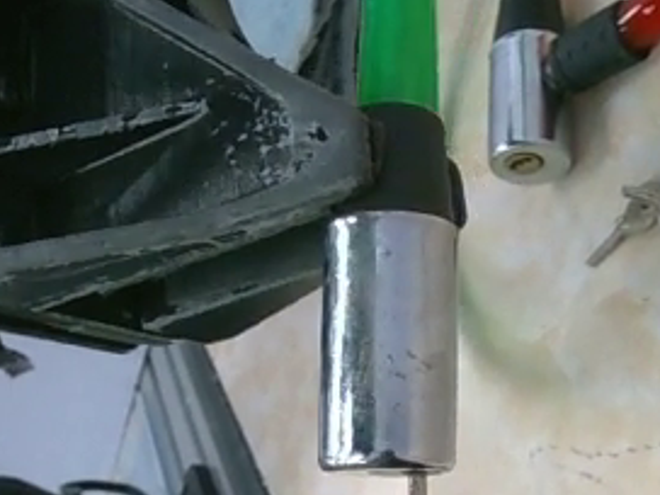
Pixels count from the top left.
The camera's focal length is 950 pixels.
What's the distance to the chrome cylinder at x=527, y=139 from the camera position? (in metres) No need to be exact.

Approximately 0.27 metres.

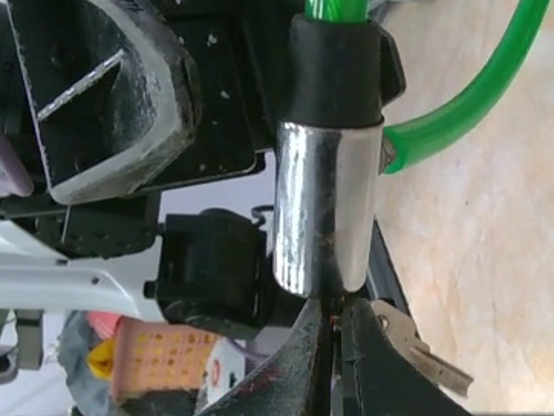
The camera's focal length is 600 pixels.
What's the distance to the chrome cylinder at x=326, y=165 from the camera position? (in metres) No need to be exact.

Approximately 0.12 metres.

